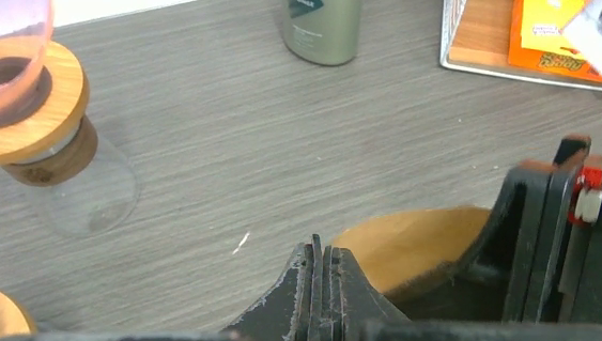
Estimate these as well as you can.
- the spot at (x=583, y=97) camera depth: 0.491 m.
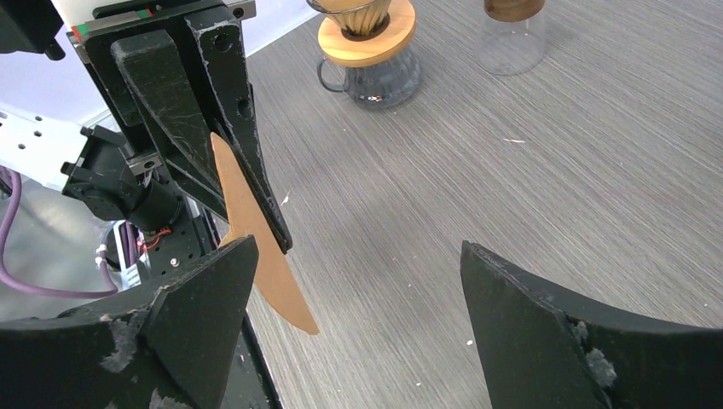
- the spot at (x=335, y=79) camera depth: 0.565 m.
